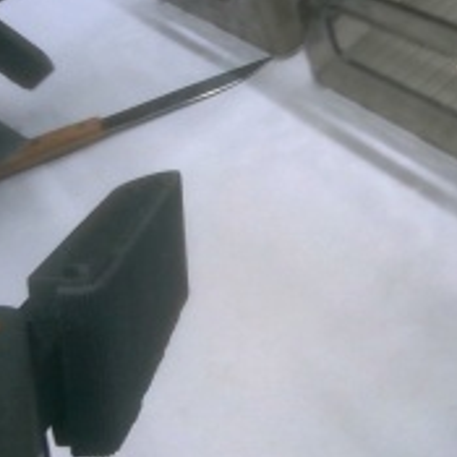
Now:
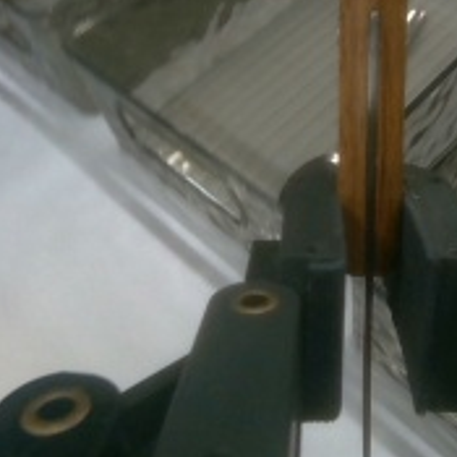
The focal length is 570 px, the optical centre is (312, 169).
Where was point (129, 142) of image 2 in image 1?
[334, 62]
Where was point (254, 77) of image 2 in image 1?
[445, 13]
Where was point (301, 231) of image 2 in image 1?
on the gripper
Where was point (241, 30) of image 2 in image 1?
out of view
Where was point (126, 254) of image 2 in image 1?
[332, 173]
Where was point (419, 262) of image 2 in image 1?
on the gripper
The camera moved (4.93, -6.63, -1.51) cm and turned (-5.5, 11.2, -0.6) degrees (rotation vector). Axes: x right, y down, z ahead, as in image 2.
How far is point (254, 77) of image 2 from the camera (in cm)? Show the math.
Match in image 1: (445, 13)
Lens distortion: small
Without the rotation = (445, 13) rotated by (5.5, -11.2, 0.6) degrees = (335, -42)
Disparity in y = -42 − 77 = -119 px
Pixels from centre = -42 − 169 = -211 px
Depth = (focal length × move down − pixels from centre × move ahead) / disparity = (570 × (-6.63) − (-211) × (-1.51)) / (-119) = (-3779.1 − 318.61) / (-119) = -4097.71 / (-119) = 34.4 cm
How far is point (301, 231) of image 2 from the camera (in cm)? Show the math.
Match in image 1: it moves with the camera, so can't triangulate
Depth by eye ≈ 8.0 cm
